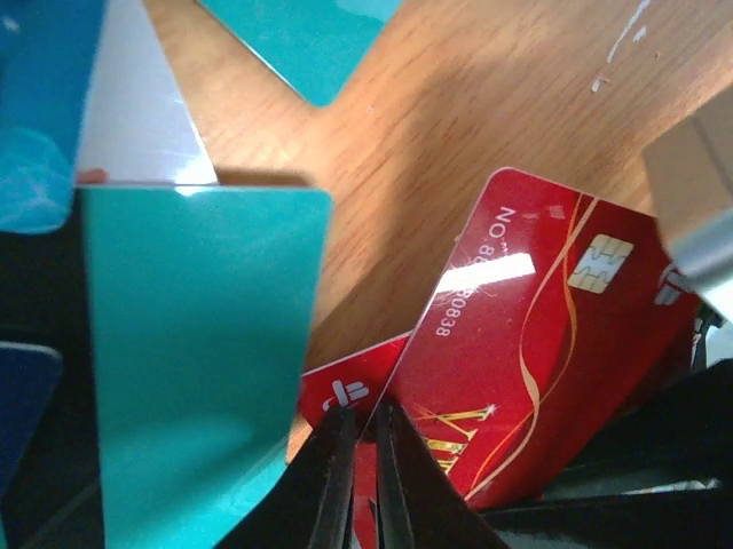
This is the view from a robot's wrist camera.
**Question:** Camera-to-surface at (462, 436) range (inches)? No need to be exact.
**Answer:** 4

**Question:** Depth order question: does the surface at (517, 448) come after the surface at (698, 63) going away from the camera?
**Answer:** No.

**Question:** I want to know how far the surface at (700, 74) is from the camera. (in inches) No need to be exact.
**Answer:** 5

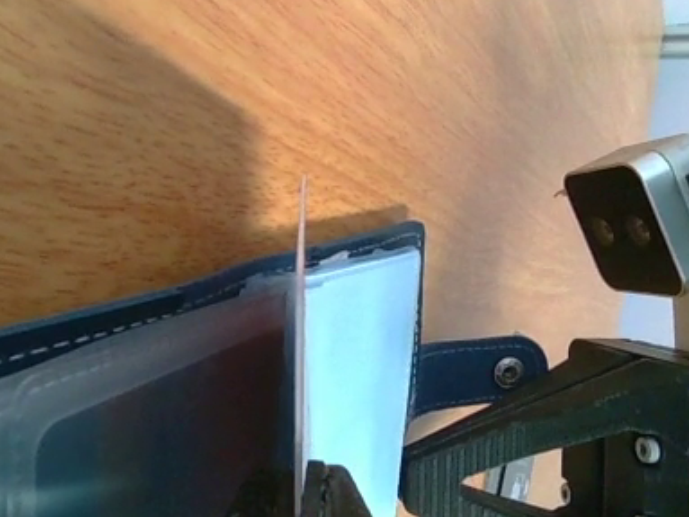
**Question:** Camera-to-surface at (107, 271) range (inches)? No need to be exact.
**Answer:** 4

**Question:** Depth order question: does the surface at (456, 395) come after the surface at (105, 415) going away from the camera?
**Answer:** Yes.

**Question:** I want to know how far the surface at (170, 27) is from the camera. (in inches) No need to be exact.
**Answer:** 4

